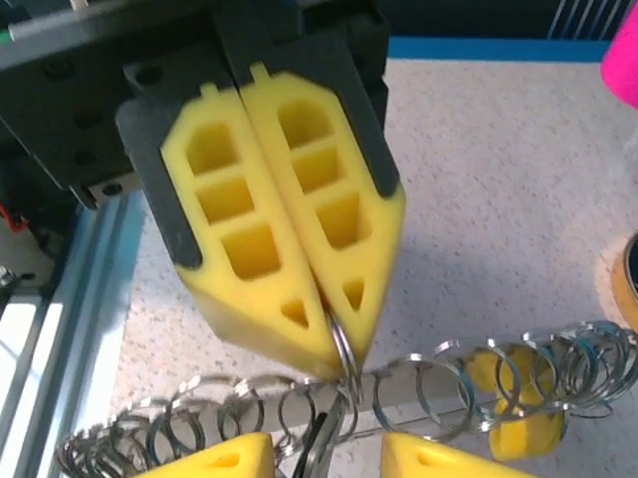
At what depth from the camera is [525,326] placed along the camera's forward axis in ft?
1.24

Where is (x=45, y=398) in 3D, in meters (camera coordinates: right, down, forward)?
(-0.175, 0.102, 0.324)

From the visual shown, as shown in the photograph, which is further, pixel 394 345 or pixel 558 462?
pixel 394 345

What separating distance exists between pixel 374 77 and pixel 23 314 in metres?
0.32

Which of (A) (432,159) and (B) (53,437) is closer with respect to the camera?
(B) (53,437)

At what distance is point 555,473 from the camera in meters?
0.30

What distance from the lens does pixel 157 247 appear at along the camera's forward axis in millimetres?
409

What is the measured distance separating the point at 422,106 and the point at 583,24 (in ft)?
1.00

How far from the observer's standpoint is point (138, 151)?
108 millimetres

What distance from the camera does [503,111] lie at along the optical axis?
0.57 metres

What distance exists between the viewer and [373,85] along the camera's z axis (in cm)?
15.9

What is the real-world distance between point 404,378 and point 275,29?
0.08 metres

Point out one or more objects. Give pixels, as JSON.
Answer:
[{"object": "keyring", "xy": [423, 390]}]

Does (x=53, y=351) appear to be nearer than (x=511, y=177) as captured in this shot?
Yes

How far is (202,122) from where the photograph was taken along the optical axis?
0.11 meters

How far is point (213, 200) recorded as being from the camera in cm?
10.8

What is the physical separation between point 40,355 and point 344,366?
0.31 metres

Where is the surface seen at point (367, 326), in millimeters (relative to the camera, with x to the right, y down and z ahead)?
(10, 18, 105)
